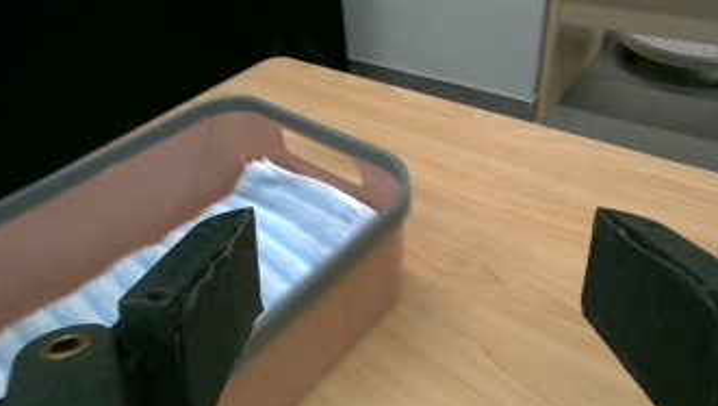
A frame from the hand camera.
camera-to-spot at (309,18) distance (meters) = 1.439
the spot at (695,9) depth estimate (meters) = 1.066
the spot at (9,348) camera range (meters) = 0.273
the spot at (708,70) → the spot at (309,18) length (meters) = 1.287
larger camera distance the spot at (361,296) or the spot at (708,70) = spot at (708,70)
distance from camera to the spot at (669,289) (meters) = 0.070
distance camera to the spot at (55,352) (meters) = 0.062
